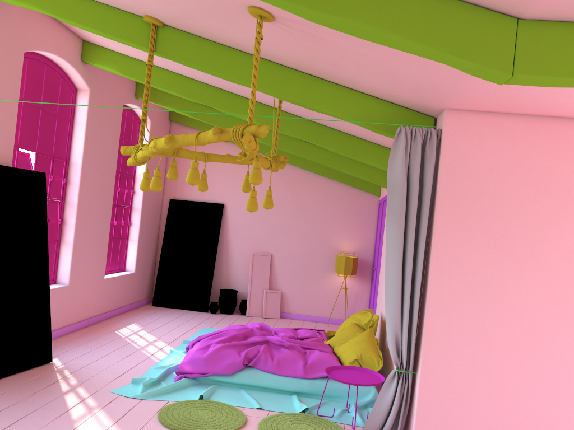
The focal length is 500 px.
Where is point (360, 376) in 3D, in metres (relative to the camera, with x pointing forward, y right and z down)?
(5.00, 0.74, 1.57)

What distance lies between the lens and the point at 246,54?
4.53 m

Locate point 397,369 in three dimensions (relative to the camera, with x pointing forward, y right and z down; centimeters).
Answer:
(418, 93, 125)

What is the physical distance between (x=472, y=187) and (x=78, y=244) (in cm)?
561

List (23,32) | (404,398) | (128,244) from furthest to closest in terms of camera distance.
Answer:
1. (128,244)
2. (23,32)
3. (404,398)

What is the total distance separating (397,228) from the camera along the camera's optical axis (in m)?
4.12

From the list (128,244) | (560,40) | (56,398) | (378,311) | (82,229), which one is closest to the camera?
(560,40)

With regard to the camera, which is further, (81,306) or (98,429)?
(81,306)

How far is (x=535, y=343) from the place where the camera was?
3901mm

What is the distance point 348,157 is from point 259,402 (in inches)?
127

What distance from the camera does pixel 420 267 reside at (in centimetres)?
402

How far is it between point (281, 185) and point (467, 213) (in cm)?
646

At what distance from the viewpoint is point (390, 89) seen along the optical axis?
406 cm

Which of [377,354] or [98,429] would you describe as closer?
[98,429]

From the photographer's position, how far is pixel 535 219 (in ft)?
12.9

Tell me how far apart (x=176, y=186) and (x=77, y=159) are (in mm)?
3382

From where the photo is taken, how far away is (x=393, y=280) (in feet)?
13.6

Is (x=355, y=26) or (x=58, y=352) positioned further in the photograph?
(x=58, y=352)

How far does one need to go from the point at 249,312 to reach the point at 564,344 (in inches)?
266

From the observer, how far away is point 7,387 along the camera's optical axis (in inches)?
193

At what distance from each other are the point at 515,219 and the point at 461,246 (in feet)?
1.53

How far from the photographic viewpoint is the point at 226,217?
10315 millimetres

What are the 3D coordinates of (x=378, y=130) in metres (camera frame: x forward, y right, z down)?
(4.40, 0.81, -0.80)
